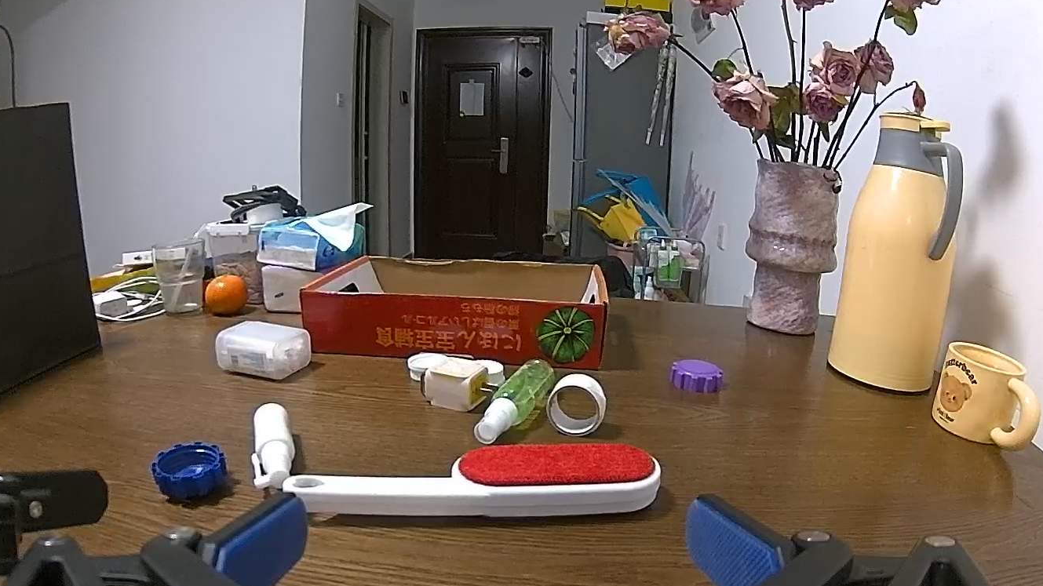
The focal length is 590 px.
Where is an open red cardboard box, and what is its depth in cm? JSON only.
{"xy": [455, 330], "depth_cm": 58.9}
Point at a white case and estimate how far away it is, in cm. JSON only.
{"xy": [263, 348], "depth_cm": 53.1}
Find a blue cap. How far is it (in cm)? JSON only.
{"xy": [190, 471], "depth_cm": 33.7}
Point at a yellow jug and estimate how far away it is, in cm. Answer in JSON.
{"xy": [895, 258], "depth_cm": 51.3}
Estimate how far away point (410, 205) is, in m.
4.896
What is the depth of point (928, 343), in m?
0.519
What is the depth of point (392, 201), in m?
4.421
